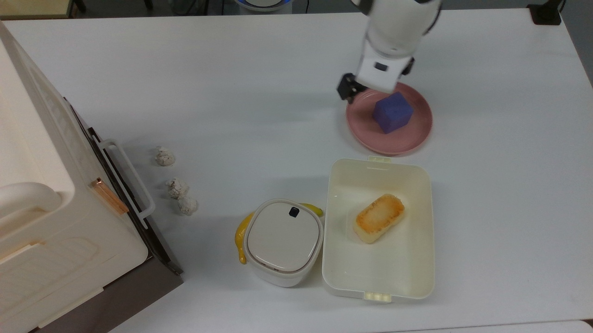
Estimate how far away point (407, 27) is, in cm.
58.2
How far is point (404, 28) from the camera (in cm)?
58.5
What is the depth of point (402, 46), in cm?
63.4
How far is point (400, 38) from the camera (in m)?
0.607
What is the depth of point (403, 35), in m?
0.600
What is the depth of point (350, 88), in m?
0.782
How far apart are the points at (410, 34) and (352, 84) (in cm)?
18.8
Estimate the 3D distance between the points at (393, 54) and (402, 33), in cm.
5.6
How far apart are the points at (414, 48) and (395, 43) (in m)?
0.041
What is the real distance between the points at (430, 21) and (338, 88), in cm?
26.3
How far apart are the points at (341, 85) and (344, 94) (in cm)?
2.0
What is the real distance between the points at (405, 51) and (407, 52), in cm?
0.6
